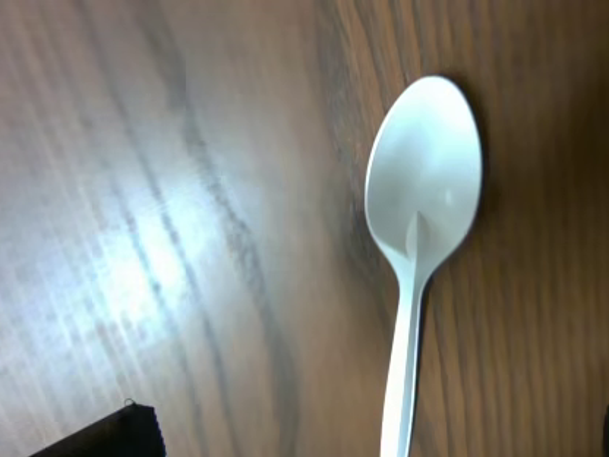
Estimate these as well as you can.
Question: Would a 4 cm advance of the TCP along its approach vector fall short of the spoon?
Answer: Yes

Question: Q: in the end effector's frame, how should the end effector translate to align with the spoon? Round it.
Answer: 2 cm right and 3 cm up in the end effector's frame.

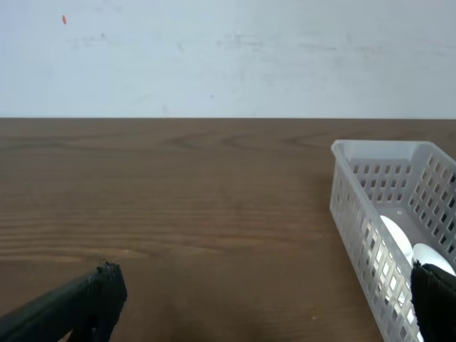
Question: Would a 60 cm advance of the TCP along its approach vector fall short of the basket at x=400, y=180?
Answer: No

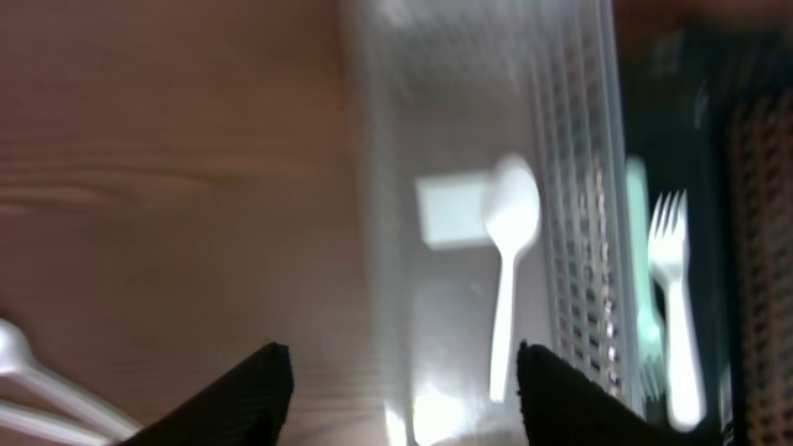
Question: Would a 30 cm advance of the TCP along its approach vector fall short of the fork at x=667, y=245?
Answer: No

